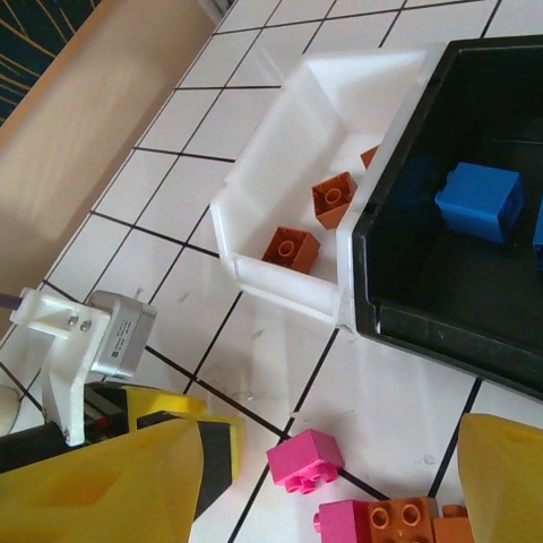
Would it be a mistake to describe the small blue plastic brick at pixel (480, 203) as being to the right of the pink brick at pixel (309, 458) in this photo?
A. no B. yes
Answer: A.
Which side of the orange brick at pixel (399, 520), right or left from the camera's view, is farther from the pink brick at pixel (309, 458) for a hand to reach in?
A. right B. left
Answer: A.
